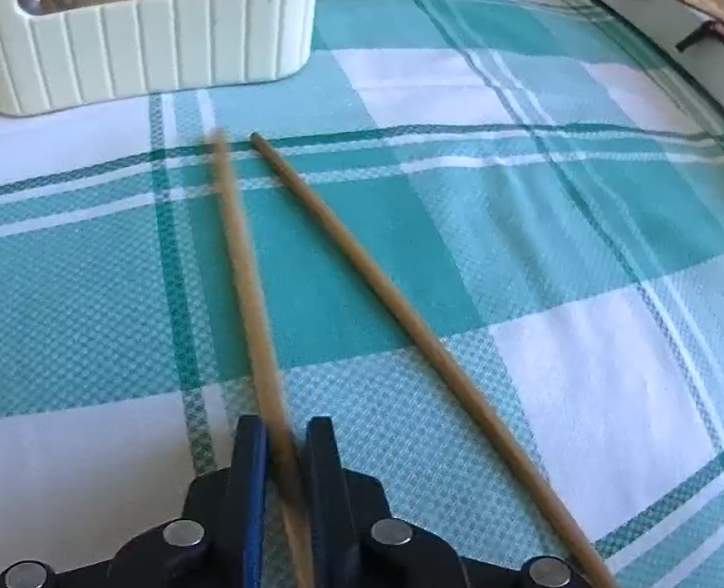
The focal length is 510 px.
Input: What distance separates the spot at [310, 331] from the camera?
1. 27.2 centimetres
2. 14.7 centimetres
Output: 2
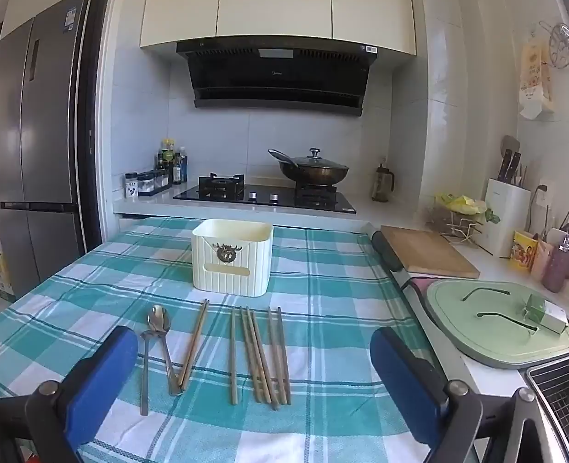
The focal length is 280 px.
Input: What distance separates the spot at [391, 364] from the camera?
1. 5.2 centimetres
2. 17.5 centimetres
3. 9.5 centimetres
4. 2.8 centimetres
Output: 3
